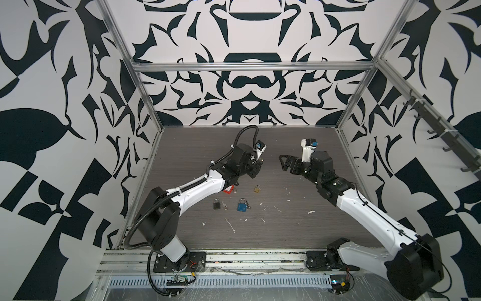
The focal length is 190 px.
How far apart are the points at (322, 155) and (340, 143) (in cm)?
69.2
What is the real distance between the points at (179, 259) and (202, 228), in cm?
21.6
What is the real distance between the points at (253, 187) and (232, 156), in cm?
36.1
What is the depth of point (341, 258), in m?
0.641
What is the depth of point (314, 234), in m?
0.830
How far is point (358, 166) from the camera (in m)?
1.108
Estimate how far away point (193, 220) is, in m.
0.862
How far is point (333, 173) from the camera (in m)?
0.621
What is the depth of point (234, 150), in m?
0.652
